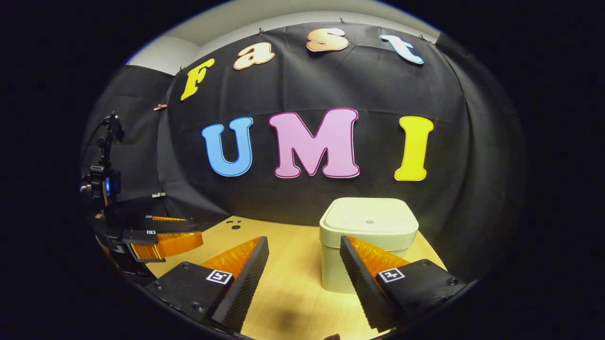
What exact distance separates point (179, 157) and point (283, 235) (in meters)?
0.86

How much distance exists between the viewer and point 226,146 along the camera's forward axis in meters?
0.65

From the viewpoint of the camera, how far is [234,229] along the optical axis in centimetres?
72.0

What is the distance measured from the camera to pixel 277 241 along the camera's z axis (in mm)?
627

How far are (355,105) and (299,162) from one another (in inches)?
13.73

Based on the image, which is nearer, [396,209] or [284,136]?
[396,209]

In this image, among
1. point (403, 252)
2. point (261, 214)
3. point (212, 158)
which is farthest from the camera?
point (261, 214)

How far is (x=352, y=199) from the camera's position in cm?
42.6

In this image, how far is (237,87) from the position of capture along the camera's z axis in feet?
1.84

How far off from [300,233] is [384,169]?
51.3 cm

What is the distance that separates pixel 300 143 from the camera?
594 millimetres

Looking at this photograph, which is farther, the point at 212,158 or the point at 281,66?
the point at 212,158

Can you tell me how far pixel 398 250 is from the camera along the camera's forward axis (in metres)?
0.20

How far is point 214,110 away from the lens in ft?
1.94

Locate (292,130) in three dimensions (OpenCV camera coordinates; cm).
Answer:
(-4.2, -20.4, 58.1)

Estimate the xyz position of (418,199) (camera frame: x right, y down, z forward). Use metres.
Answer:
(0.534, 0.130, 0.540)

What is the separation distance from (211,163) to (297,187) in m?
0.48
